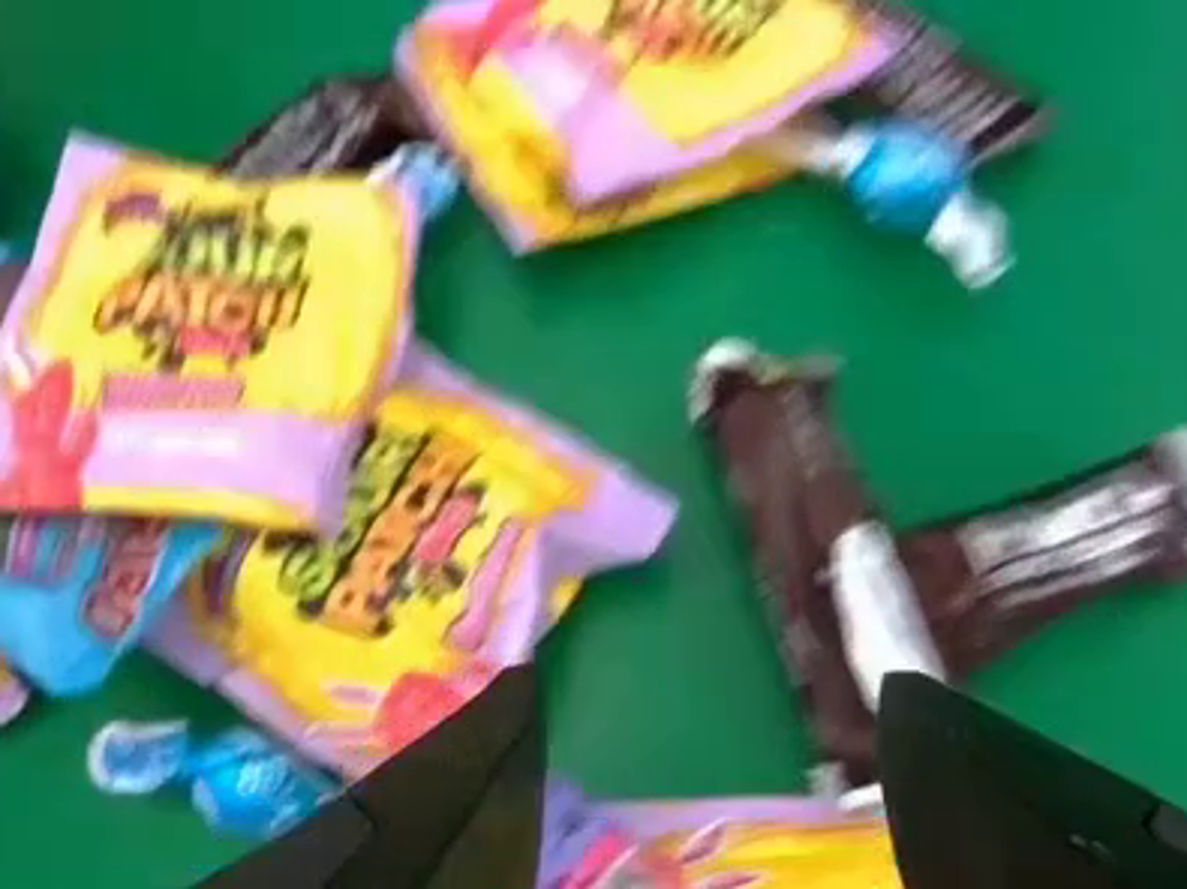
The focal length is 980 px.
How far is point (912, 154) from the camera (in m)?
0.197
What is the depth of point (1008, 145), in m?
0.207
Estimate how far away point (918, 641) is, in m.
0.162
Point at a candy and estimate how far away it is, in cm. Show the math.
Location: (193, 358)
Endpoints: (3, 319), (396, 372)
Apparent span = sqrt((396 - 3)^2 + (372 - 319)^2) = 397 px
True span ≈ 7.7 cm
Distance = focal length * true span / apparent span = 980 * 7.7 / 397 = 19.0 cm
